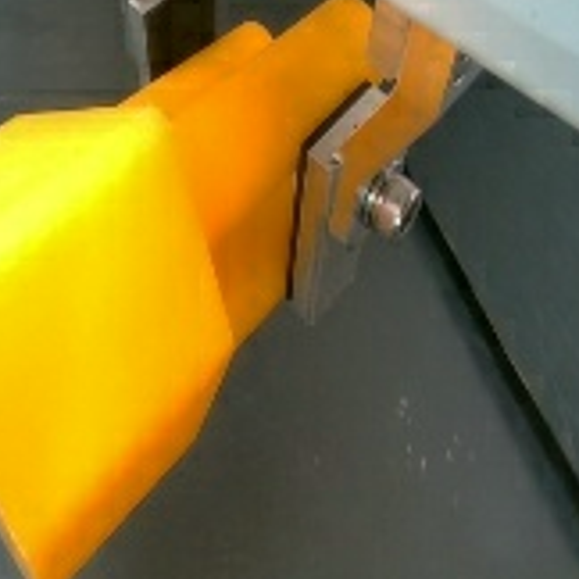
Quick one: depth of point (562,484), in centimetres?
Somewhere near 25.0 centimetres.
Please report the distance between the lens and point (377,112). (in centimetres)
Roughly 11.5 centimetres from the viewpoint.
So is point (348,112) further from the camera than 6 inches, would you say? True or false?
False
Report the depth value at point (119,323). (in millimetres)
86 millimetres from the camera.
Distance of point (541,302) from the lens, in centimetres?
Somewhere near 26.5 centimetres.
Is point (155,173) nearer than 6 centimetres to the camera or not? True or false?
False
